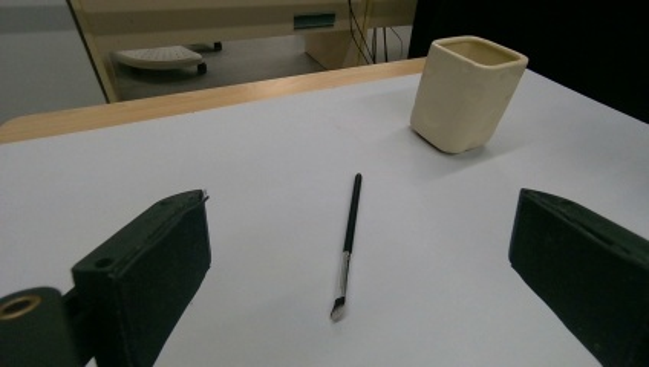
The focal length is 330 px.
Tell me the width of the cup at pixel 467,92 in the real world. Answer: about 9.7 cm
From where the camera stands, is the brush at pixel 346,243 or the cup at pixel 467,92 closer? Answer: the brush
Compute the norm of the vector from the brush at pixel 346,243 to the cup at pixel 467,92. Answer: about 19.6 cm
